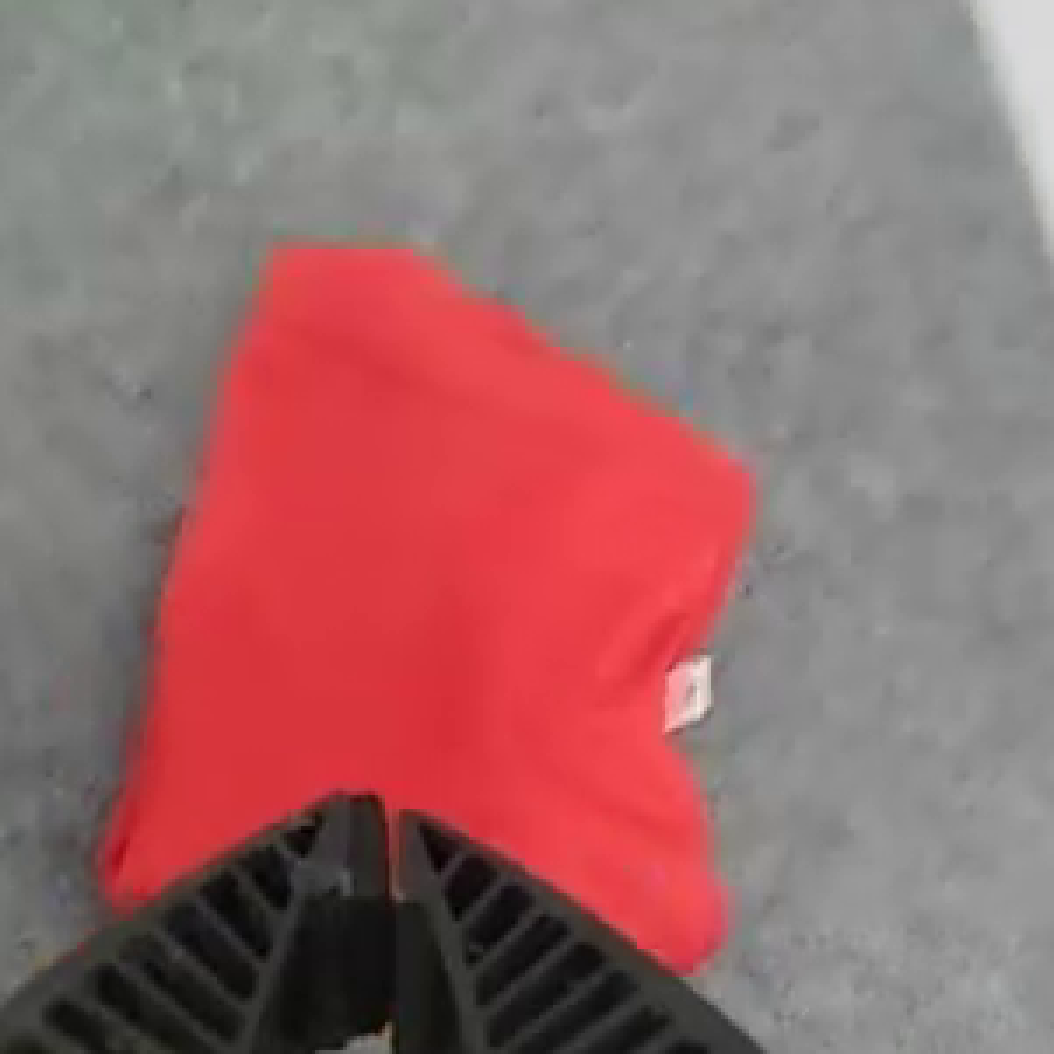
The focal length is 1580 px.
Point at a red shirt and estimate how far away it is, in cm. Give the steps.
Pixel: (435, 586)
Opposite edges: (170, 569), (709, 630)
Span in the image = sqrt((709 - 170)^2 + (630 - 569)^2) = 542 px
True span ≈ 12.6 cm
Depth = focal length * true span / span in the image = 1580 * 12.6 / 542 = 36.7 cm
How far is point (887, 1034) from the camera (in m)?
0.414
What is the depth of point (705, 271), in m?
0.474
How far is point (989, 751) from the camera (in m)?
0.464
